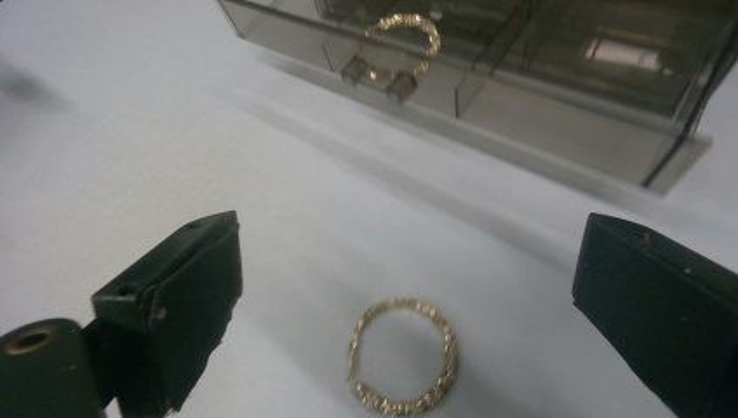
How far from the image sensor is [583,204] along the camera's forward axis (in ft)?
0.546

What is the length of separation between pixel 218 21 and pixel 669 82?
30.9cm

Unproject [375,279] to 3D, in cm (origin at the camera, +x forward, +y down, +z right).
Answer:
(16.7, 3.1, 0.3)

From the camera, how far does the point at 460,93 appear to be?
0.145 metres

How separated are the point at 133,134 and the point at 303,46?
14.3 centimetres

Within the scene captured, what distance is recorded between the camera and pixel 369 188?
192 mm

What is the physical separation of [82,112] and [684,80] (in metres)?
0.376

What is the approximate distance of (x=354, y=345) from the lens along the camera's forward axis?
0.153 metres

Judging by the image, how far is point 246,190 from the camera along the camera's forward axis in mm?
207

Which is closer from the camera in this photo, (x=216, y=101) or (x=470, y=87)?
(x=470, y=87)

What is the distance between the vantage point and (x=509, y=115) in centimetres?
13.9

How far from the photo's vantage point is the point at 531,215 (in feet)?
0.554

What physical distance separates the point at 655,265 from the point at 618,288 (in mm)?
10

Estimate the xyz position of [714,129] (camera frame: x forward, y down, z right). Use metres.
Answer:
(0.173, -0.036, 0.160)

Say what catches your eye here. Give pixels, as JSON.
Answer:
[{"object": "gold ring", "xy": [402, 356]}, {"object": "smoky clear box", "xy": [557, 60]}]

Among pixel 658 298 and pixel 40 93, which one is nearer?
pixel 658 298

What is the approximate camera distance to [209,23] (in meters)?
0.307

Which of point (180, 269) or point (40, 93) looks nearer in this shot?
point (180, 269)
